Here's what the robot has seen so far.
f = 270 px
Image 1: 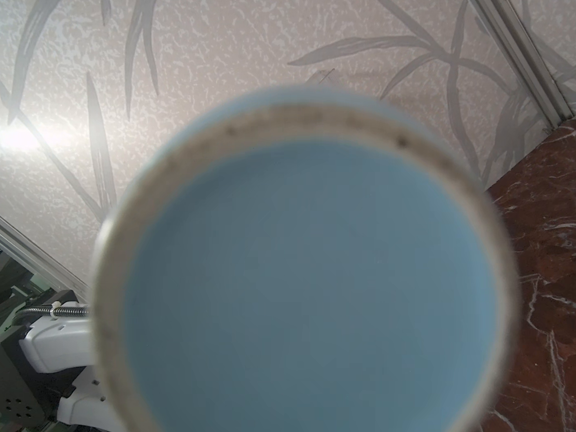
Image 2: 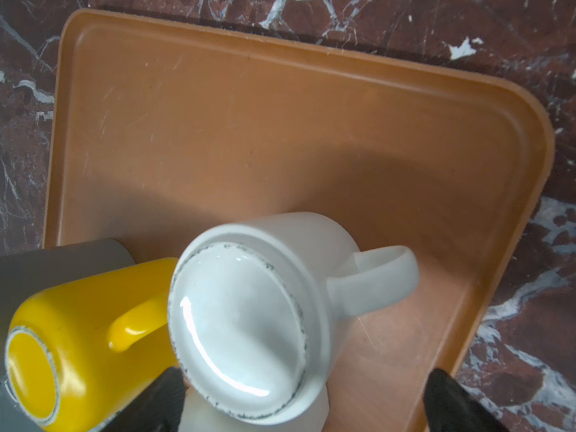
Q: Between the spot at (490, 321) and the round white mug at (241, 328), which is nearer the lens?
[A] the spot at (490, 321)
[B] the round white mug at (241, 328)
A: [B]
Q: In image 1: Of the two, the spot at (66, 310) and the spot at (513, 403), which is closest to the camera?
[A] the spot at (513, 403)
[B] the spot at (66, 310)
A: [A]
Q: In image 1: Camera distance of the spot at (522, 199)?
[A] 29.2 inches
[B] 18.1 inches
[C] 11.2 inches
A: [B]
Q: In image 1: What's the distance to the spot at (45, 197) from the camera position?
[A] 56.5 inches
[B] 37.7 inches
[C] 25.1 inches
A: [C]
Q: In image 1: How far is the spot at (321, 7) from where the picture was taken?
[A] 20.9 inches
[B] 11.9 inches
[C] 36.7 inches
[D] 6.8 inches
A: [A]
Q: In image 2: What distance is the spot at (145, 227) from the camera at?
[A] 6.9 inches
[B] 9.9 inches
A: [B]
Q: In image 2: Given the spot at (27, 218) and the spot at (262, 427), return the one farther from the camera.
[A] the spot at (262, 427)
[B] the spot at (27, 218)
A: [B]
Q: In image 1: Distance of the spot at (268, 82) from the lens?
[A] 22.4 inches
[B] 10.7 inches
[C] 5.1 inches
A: [A]
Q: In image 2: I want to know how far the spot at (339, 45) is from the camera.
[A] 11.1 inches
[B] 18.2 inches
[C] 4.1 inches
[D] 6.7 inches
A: [D]
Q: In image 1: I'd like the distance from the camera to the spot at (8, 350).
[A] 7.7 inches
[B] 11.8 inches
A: [B]
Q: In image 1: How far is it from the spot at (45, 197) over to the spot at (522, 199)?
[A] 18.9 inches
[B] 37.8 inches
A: [B]
